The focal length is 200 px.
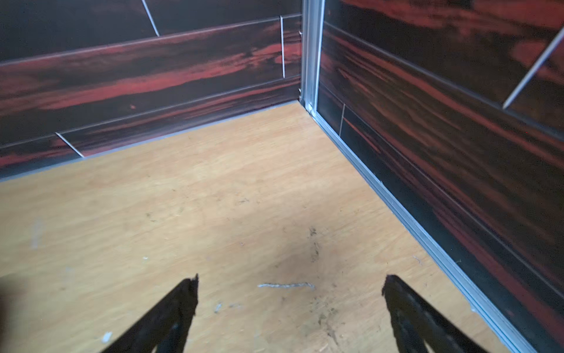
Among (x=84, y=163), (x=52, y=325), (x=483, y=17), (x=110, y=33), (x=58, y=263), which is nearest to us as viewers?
(x=483, y=17)

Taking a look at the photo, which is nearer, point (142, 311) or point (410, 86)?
point (142, 311)

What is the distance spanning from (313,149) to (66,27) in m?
0.419

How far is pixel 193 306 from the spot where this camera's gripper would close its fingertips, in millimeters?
45

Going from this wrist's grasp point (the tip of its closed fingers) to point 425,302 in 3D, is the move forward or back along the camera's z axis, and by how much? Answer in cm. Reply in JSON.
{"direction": "back", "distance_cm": 2.3}

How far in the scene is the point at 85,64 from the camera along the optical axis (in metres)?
0.324

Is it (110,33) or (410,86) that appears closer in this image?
(410,86)

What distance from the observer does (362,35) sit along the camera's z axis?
0.315 m

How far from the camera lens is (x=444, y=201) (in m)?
0.269

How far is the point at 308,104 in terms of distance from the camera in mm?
505

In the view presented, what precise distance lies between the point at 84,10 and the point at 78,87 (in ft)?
0.382

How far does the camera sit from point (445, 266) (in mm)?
262

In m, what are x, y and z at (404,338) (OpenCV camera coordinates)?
(0.047, 0.059, 0.076)

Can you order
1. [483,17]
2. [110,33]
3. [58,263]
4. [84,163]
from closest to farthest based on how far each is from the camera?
[483,17]
[58,263]
[110,33]
[84,163]

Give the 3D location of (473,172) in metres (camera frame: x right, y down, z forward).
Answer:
(0.219, -0.003, 0.228)

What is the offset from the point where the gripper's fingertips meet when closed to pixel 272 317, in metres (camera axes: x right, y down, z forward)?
(-0.013, 0.087, 0.110)

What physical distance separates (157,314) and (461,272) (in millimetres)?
344

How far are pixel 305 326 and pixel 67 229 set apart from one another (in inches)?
13.65

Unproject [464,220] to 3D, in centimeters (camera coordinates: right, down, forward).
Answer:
(22.9, 5.4, 25.0)

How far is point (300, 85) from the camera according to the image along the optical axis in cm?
50.0

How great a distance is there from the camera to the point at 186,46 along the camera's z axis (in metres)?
0.364

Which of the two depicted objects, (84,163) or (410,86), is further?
(84,163)

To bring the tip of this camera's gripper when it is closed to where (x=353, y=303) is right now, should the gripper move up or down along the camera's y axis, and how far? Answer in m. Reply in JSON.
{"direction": "down", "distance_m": 0.077}

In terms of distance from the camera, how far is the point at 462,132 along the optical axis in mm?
226

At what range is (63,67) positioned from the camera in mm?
318

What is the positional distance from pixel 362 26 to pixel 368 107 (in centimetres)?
11.6

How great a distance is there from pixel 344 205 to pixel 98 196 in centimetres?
39.0
